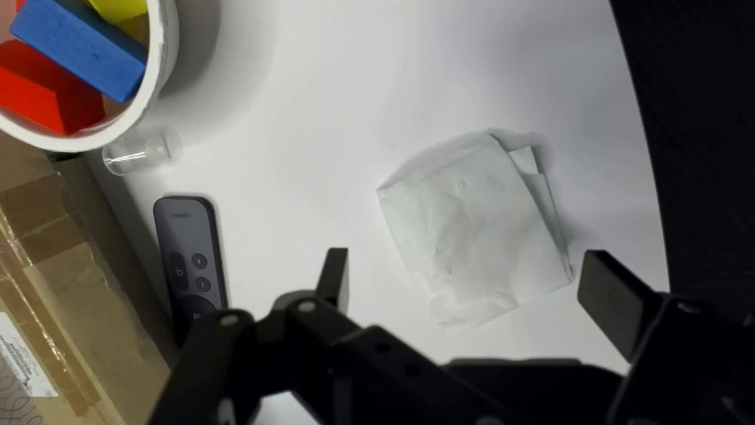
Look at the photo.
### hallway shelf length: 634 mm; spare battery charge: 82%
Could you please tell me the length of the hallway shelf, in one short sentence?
The hallway shelf is 634 mm long.

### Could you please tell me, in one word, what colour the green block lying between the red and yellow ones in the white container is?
Blue

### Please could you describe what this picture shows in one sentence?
A black gripper is held over a white table with a folded white paper-like item, a remote, a small clear vial, a container of colourful blocks and a cardboard box.

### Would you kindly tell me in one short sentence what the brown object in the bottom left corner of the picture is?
It is a cardboard box with tape on it.

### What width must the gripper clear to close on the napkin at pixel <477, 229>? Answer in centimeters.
About 10 cm.

